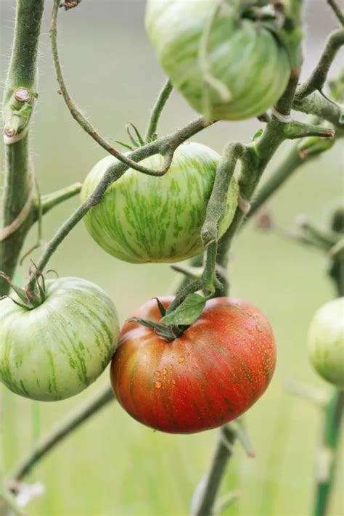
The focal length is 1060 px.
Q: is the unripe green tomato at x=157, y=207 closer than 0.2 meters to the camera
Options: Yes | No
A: No
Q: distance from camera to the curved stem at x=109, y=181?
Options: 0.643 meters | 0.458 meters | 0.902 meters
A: 0.458 meters
